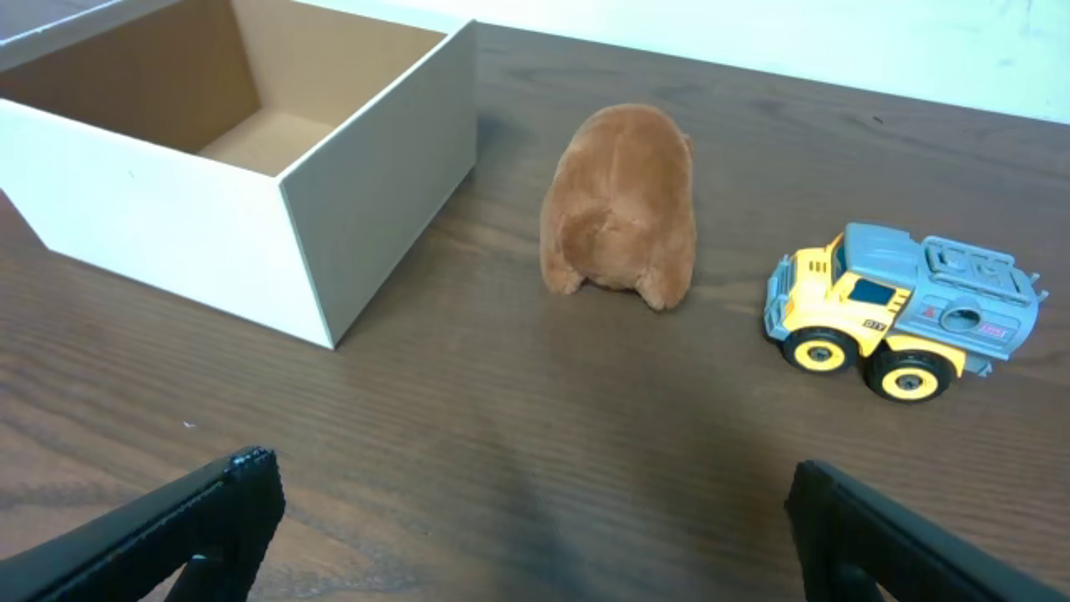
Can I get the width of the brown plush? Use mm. 77 mm
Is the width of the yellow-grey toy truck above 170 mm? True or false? false
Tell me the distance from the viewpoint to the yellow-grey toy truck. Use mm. 243 mm
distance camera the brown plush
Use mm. 266 mm
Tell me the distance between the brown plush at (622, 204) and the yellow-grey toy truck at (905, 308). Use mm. 136 mm
